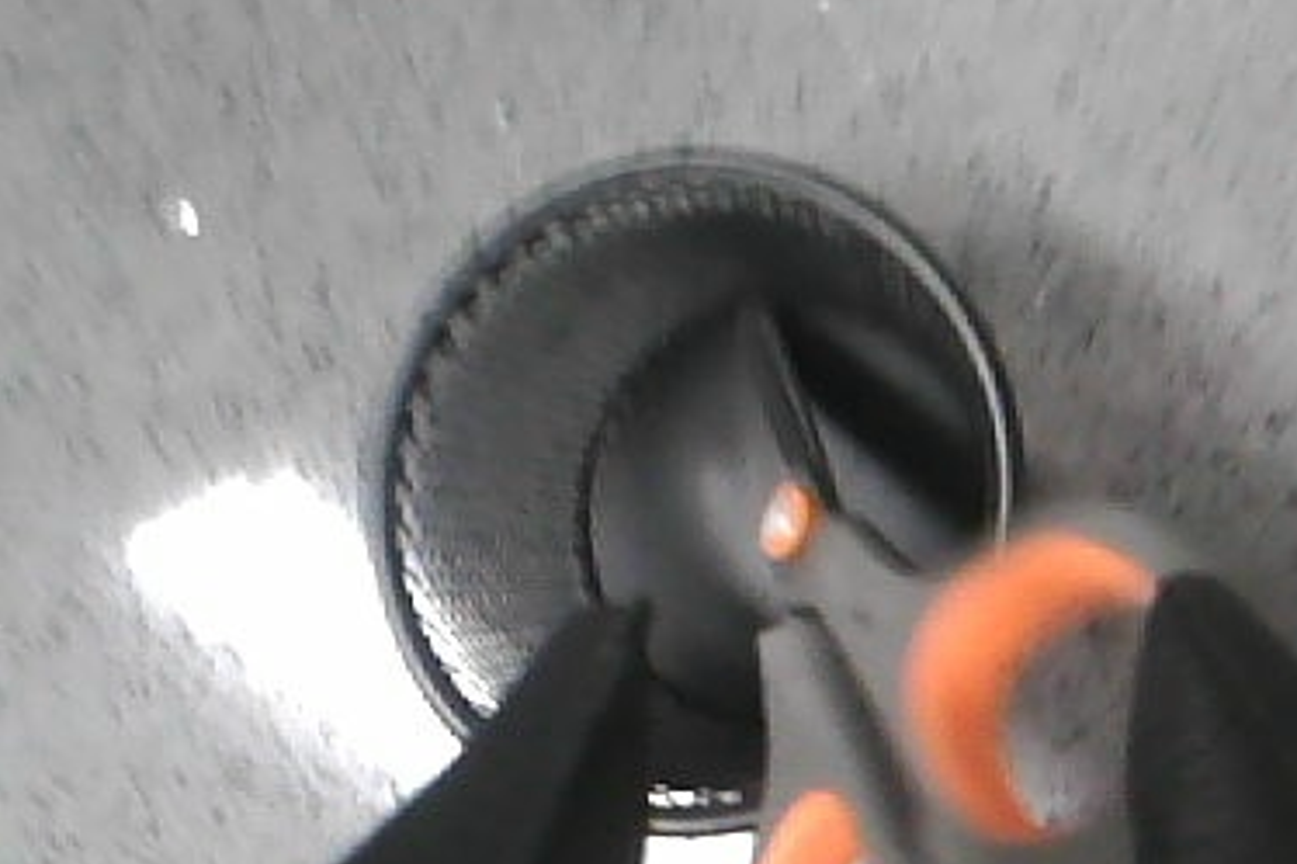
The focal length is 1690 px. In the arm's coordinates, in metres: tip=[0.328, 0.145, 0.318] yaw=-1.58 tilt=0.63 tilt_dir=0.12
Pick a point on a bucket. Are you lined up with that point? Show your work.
Bucket: at (483, 470)
Spot straight below the gripper: (959, 715)
Offset right in the image ≈ -0.072 m
Offset up in the image ≈ 0.036 m
Image right, in the arm's axes = (cos(yaw), sin(yaw)) = (cos(-1.58), sin(-1.58)) = (-0.009, -1.000)
Image up, in the arm's axes = (-sin(yaw), cos(yaw)) = (1.000, -0.009)
Move = offset right × image right + offset up × image up = -0.072 × (-0.009, -1.000) + 0.036 × (1.000, -0.009) = (0.037, 0.072) m
Goal = tip + move = (0.328, 0.145) + (0.037, 0.072) = (0.365, 0.217) m
Distance to move = √(0.037² + 0.072²) = 0.081 m
Lined up (within 0.02 m)? 0.081 ≥ 0.02, so no
